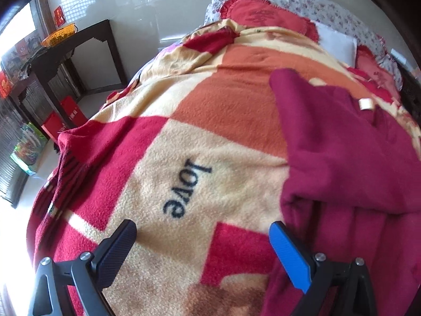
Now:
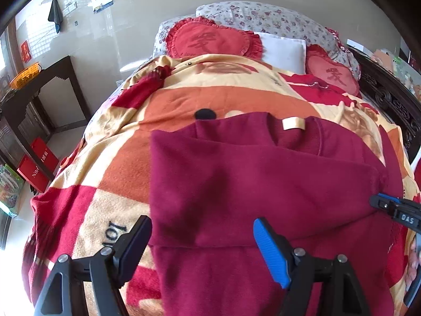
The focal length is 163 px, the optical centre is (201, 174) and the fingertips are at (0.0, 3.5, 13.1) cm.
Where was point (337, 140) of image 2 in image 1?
[396, 132]
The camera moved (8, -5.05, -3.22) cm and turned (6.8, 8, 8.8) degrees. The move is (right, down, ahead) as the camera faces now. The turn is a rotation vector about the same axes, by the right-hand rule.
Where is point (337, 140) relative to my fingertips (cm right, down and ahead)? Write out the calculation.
Same point in image 1: (396, 132)
Lens distortion: too large to triangulate
Depth ≈ 20.4 cm
Right of the camera ≈ 23.7 cm
Down from the camera ≈ -6.1 cm
Offset = (right, down, depth) - fingertips = (23.7, -6.1, 20.4) - (0.0, 3.5, 13.1) = (23.7, -9.6, 7.3) cm
If I closed now, would that point be between the fingertips? no
